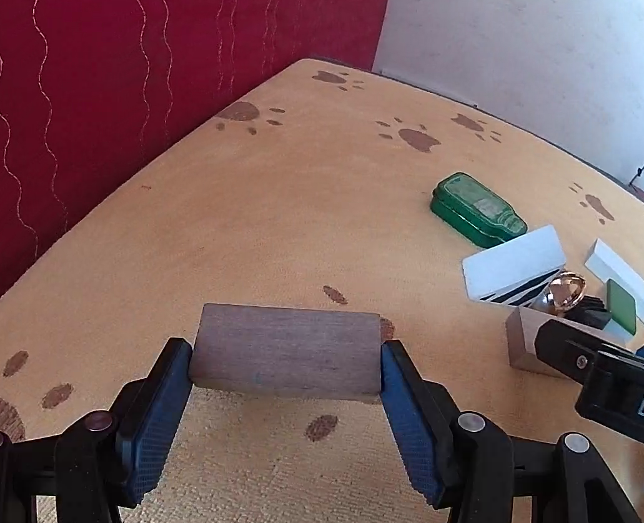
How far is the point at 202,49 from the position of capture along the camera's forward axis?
24.8 centimetres

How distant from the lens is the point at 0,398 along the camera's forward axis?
10.1cm

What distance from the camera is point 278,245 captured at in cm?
19.6

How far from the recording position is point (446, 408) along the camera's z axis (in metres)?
0.085

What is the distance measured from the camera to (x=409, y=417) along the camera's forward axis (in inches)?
3.48

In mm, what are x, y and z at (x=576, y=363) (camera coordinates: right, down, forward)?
(101, 40, 124)

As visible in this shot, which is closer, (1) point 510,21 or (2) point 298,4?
(2) point 298,4

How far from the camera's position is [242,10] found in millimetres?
281

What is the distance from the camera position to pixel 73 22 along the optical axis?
0.126 m

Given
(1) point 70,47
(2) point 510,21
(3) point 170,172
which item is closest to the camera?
(1) point 70,47

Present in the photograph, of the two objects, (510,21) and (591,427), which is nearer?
(591,427)

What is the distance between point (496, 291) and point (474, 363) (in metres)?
0.045

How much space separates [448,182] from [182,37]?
0.675 ft

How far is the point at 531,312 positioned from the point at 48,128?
0.260m

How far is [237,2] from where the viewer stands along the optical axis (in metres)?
0.266

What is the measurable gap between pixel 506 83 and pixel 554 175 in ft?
3.978

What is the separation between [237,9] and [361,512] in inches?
13.81

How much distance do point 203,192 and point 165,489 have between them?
162 millimetres

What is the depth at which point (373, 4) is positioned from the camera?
916mm

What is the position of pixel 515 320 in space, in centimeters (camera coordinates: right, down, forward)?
(10.1, 3.1, 18.0)

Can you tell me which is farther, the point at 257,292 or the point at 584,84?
the point at 584,84

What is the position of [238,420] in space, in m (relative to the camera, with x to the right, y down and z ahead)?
(-0.029, 0.057, 0.127)

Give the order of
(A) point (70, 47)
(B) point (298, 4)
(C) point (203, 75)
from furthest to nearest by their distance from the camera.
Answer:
(B) point (298, 4), (C) point (203, 75), (A) point (70, 47)
